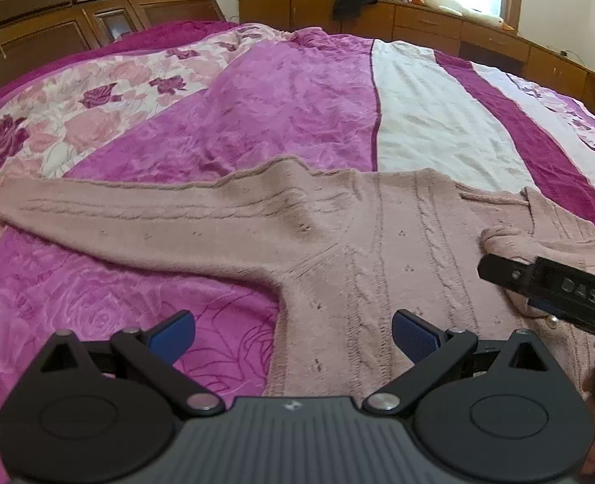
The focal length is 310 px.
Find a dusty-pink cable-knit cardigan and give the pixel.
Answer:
(376, 264)

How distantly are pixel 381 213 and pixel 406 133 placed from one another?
0.228m

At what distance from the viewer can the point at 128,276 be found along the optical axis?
236mm

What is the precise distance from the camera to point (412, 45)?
1095 millimetres

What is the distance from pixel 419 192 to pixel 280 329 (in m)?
0.243

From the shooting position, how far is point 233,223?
27.7cm

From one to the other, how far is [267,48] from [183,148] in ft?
2.072

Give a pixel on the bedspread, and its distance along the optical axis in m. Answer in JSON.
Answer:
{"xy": [289, 105], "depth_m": 0.502}

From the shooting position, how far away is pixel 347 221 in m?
0.293

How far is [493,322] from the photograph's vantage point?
202 mm

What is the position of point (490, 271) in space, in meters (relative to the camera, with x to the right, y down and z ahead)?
(0.127, 0.020, 0.173)

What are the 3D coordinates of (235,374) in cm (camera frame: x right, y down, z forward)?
(-3.9, 8.3, 17.8)

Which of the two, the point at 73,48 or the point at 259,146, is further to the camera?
the point at 73,48

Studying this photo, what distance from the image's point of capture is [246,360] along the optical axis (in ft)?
0.611

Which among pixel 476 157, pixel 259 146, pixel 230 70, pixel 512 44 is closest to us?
pixel 259 146

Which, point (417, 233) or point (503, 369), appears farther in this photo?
point (417, 233)

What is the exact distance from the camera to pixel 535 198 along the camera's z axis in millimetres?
339

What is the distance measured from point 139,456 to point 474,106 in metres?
0.812

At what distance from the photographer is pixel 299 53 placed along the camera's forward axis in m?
0.904
